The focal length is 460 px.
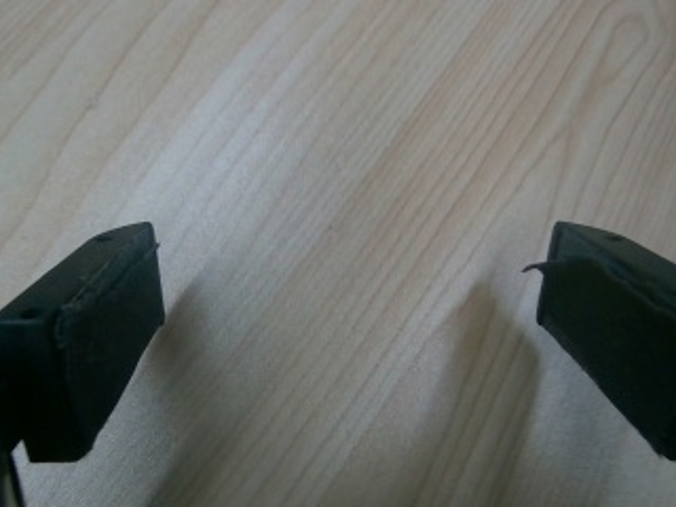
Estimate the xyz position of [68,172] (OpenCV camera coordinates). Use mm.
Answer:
(-70, -21, 115)

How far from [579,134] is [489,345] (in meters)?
0.067

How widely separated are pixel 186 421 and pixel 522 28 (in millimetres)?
145

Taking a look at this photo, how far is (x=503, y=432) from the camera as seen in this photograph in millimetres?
99

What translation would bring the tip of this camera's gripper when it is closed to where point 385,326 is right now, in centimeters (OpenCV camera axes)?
(0.6, 1.5, -0.6)

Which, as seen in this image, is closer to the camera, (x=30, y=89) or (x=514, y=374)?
(x=514, y=374)

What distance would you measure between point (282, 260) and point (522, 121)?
78 millimetres

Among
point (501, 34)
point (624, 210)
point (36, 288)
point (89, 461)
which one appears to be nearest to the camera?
point (36, 288)

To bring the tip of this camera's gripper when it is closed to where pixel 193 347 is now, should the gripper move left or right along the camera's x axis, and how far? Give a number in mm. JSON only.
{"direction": "left", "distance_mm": 37}

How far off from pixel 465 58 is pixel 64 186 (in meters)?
0.117

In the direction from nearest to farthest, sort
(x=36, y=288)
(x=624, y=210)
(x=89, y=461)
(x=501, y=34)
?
(x=36, y=288) < (x=89, y=461) < (x=624, y=210) < (x=501, y=34)

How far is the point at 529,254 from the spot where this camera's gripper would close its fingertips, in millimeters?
42

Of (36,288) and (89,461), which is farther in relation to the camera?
(89,461)

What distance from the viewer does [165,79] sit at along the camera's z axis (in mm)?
128

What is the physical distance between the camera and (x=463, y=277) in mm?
111

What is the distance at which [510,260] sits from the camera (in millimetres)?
113

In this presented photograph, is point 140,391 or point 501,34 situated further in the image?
point 501,34

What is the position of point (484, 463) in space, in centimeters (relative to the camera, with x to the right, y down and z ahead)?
(3.0, 4.4, 9.6)

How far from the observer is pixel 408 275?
11.1 cm

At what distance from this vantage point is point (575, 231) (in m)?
0.088

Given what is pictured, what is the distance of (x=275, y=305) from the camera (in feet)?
0.348

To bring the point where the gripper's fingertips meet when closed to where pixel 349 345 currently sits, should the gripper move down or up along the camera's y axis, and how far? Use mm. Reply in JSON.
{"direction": "down", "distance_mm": 19}

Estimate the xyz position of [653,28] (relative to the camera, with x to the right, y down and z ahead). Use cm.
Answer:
(9.8, -7.0, 14.6)

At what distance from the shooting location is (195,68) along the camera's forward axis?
0.130 meters

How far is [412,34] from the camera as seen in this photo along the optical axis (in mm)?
139

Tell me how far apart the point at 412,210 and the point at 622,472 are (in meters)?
0.072

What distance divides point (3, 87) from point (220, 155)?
6.7cm
